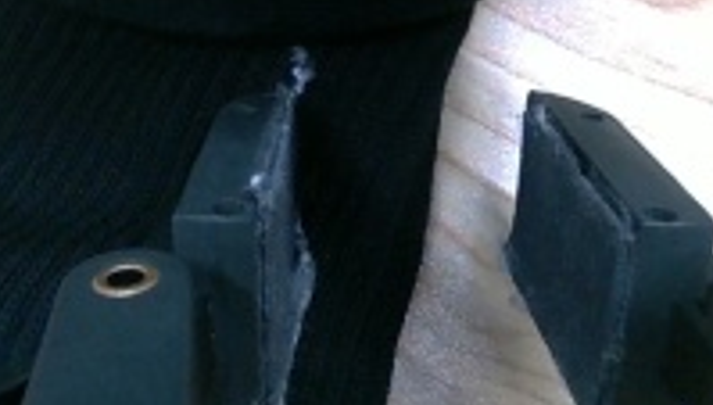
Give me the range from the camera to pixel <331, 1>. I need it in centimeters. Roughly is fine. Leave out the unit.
11
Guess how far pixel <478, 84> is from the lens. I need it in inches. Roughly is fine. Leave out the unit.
5
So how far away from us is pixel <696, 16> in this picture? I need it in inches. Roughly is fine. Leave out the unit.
5
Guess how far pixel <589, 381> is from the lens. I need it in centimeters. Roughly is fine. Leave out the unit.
8
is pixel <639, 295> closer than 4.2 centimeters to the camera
No
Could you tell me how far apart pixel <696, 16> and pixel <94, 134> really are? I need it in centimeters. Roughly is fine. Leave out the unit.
9
